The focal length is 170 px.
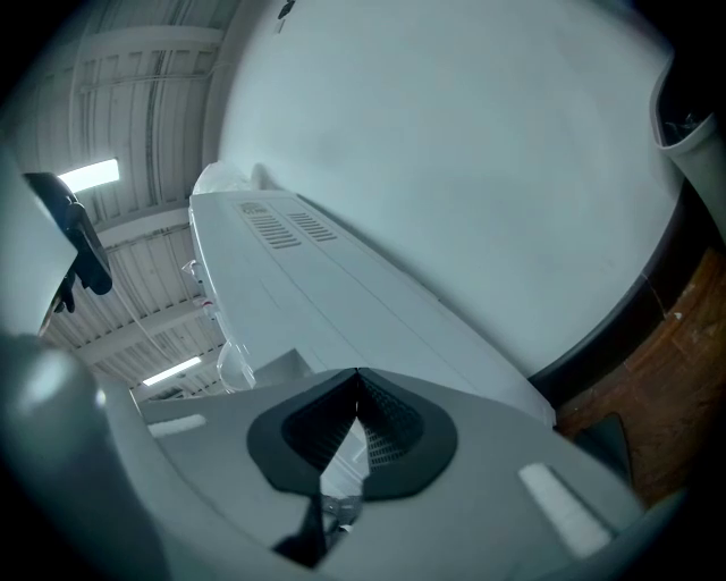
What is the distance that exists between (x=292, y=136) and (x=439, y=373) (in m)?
0.659

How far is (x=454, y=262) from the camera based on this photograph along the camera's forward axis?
26.4 centimetres

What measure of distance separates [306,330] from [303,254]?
0.420 feet

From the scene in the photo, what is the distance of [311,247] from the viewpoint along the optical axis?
0.264m

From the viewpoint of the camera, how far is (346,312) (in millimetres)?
194

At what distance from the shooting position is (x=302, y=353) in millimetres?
140

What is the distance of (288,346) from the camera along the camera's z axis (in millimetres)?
139

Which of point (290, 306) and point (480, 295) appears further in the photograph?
point (480, 295)

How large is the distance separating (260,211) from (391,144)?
0.916ft

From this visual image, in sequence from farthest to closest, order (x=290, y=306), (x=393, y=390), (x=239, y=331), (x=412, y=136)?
1. (x=412, y=136)
2. (x=290, y=306)
3. (x=239, y=331)
4. (x=393, y=390)

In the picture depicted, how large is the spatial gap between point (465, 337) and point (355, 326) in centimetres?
17.9

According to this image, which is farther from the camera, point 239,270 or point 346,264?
point 346,264

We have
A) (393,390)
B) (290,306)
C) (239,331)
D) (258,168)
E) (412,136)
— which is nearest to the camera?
(393,390)

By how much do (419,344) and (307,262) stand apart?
18.1 centimetres

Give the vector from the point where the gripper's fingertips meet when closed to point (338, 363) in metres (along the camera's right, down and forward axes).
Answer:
(-0.013, 0.015, 0.039)

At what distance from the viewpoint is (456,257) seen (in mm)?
258

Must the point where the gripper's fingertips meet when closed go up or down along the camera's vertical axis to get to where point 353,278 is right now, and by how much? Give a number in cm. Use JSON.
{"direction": "up", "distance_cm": 6.5}

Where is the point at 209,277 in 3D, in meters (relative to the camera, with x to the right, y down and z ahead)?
(-0.170, -0.011, 0.156)

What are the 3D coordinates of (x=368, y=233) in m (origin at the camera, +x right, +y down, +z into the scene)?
(0.013, -0.112, 0.351)

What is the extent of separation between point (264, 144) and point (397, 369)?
809 mm

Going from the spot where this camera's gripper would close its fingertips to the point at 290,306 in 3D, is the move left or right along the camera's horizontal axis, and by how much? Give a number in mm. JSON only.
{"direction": "left", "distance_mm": 66}

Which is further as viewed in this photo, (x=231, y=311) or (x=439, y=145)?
(x=439, y=145)

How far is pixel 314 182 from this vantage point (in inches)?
15.67

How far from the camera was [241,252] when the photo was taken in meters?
0.200

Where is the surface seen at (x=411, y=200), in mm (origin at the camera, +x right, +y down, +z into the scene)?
(85, -150, 275)

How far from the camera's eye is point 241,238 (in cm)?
21.9

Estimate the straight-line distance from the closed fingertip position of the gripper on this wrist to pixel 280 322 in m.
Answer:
0.086
